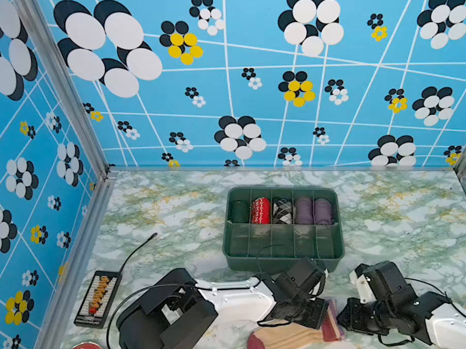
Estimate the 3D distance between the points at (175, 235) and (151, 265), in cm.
11.0
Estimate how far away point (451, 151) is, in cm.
121.0
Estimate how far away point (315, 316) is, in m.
0.81
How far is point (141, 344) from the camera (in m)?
0.49
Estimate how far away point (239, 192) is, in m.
1.06
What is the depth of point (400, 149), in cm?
120.8
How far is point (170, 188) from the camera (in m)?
1.18
